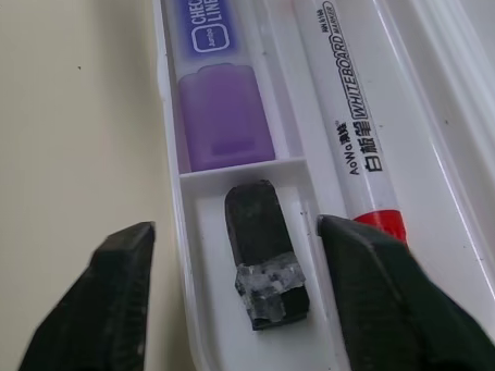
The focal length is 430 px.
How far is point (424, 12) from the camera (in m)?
0.148
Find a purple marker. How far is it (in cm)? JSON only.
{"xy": [227, 133], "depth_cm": 13.0}
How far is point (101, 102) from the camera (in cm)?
15.4
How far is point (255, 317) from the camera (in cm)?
10.9
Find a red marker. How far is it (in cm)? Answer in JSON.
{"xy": [366, 182], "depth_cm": 12.2}
